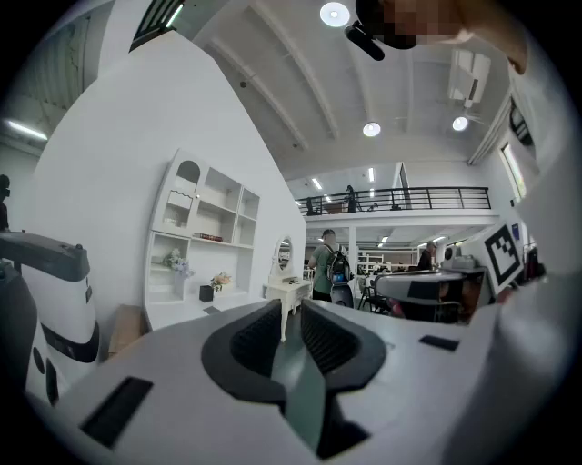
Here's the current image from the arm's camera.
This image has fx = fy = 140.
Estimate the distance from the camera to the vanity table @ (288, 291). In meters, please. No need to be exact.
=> ~1.8 metres
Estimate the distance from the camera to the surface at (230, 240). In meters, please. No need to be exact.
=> ~1.3 metres
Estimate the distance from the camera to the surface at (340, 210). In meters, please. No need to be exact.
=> ~5.1 metres
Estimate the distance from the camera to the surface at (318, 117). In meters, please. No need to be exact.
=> ~4.1 metres
